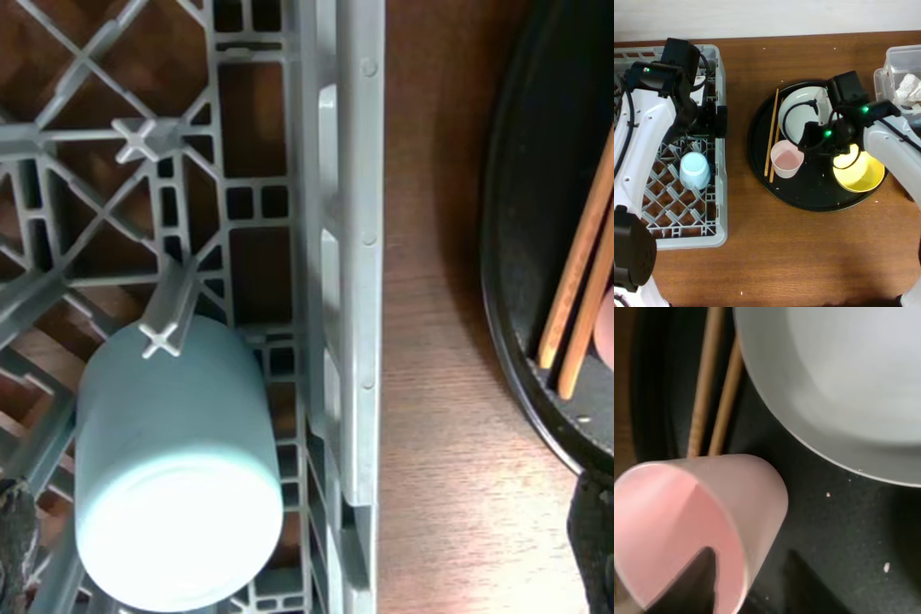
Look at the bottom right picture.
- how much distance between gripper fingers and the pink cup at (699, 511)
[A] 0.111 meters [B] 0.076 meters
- B
